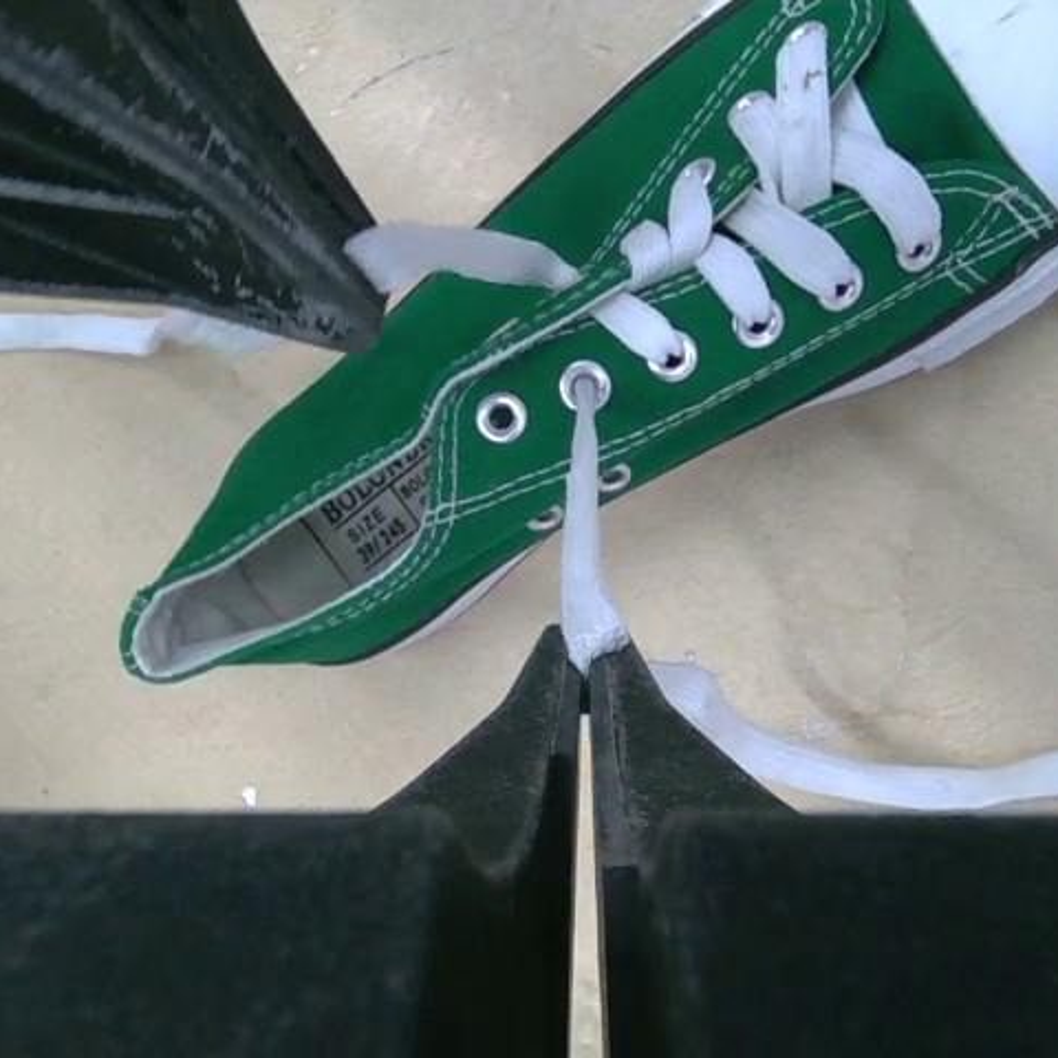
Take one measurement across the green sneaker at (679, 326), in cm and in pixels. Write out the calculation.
True size ≈ 7.2 cm
Opposite edges: (578, 133), (735, 434)
Size in pixels = sqrt((735 - 578)^2 + (434 - 133)^2) = 339 px
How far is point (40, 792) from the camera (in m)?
0.30
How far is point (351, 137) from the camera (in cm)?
25.3
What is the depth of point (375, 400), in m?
0.21
